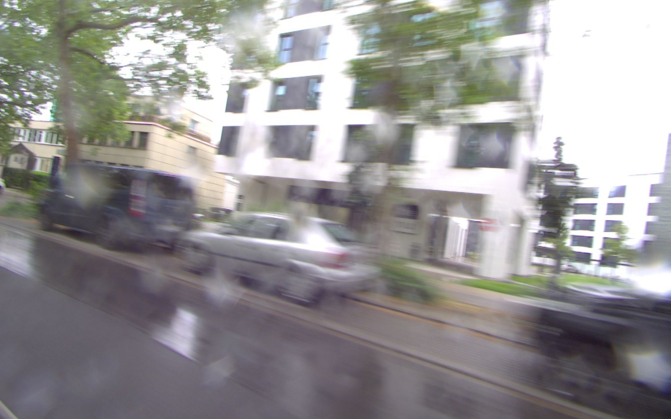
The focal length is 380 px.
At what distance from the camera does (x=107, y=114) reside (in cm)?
2558

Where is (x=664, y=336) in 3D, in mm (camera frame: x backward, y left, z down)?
(-3427, -3077, 1147)

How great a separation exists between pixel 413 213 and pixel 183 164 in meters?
23.4

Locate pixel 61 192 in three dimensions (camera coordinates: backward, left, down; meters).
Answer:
(-10.38, 7.42, -0.45)

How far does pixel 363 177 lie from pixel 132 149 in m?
24.6

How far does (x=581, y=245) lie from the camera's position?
7119cm

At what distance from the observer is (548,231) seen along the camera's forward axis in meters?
13.0

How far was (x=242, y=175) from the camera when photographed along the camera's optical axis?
26.0m

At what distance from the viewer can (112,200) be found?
29.7 feet

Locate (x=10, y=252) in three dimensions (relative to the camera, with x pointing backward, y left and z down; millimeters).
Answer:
(-7381, 6270, 805)

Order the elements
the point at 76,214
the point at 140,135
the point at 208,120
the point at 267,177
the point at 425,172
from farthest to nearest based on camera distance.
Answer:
the point at 208,120
the point at 140,135
the point at 267,177
the point at 425,172
the point at 76,214

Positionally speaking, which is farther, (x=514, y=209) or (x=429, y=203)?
(x=429, y=203)

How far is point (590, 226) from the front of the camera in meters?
70.4

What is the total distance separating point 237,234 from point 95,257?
331 centimetres

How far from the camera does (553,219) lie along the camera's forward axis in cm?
1273

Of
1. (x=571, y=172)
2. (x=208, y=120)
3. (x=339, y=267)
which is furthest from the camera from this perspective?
(x=208, y=120)

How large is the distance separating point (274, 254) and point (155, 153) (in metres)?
30.0

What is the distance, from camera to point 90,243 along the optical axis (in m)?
9.84

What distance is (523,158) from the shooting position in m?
20.1

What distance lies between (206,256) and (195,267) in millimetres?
380

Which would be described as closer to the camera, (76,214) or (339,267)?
(339,267)

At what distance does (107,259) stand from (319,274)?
5.00 meters
